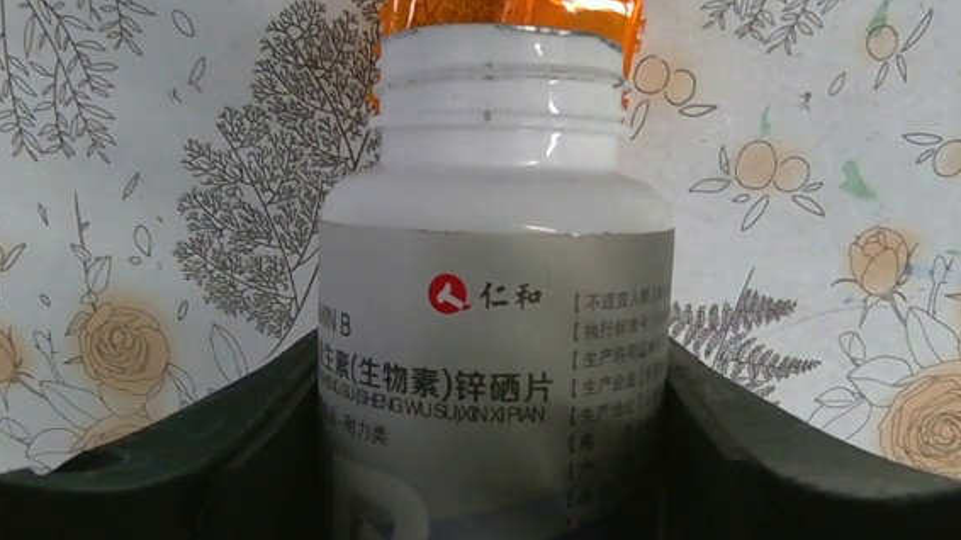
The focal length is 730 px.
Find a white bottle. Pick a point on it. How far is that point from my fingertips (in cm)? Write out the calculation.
Where the fingertips would meet: at (491, 329), depth ~ 14.9 cm
White bottle: at (496, 247), depth ~ 8.3 cm
Forward = object depth - fingertip depth = 8.3 - 14.9 = -6.6 cm
Right of the fingertips ~ 0.2 cm
Down from the fingertips ~ -1.8 cm
Total distance = sqrt(forward**2 + right**2 + down**2) = sqrt((-6.6)**2 + 0.2**2 + (-1.8)**2) = 6.8 cm
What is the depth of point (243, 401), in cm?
9.4
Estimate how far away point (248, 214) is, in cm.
19.8
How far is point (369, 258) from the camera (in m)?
0.087
